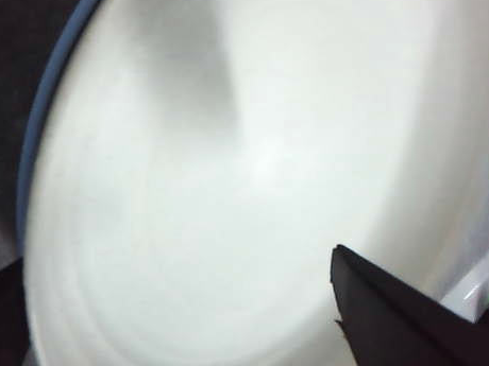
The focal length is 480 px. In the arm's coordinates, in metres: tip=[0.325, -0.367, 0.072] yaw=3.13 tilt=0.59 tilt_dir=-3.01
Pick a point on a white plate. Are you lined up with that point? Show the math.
White plate: at (267, 157)
Spot straight below the gripper: (139, 220)
Gap right in the image ≈ 0.054 m
Gap up in the image ≈ 0.011 m
Image right, in the arm's axes = (cos(yaw), sin(yaw)) = (cos(3.13), sin(3.13)) = (-1.000, 0.012)
Image up, in the arm's axes = (-sin(yaw), cos(yaw)) = (-0.012, -1.000)
Move = gap right × image right + gap up × image up = 0.054 × (-1.000, 0.012) + 0.011 × (-0.012, -1.000) = (-0.054, -0.010) m
New position = tip + move = (0.325, -0.367) + (-0.054, -0.010) = (0.271, -0.377) m
Length of the move = √((-0.054)² + (-0.010)²) = 0.055 m
Lined up (within 0.02 m)? 0.055 ≥ 0.02, so no
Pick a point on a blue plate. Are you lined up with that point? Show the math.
Blue plate: at (48, 82)
Spot straight below the gripper: (139, 220)
Gap right in the image ≈ -0.021 m
Gap up in the image ≈ 0.044 m
Image right, in the arm's axes = (cos(yaw), sin(yaw)) = (cos(3.13), sin(3.13)) = (-1.000, 0.012)
Image up, in the arm's axes = (-sin(yaw), cos(yaw)) = (-0.012, -1.000)
Move = gap right × image right + gap up × image up = -0.021 × (-1.000, 0.012) + 0.044 × (-0.012, -1.000) = (0.020, -0.044) m
New position = tip + move = (0.325, -0.367) + (0.020, -0.044) = (0.345, -0.411) m
Length of the move = √(0.020² + (-0.044)²) = 0.048 m
Lined up (within 0.02 m)? 0.048 ≥ 0.02, so no
